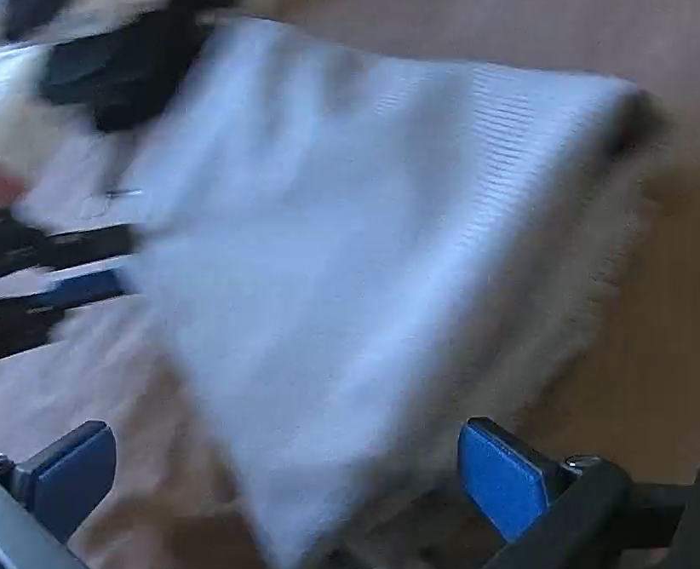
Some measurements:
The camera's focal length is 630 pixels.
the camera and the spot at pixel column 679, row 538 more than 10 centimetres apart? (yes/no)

No

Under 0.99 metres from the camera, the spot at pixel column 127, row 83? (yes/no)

Yes

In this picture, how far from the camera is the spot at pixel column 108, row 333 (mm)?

359 millimetres

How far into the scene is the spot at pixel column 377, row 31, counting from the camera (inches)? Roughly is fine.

13 inches

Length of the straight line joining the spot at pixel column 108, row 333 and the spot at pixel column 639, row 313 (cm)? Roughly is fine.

30 centimetres

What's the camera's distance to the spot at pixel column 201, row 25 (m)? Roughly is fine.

0.48 metres

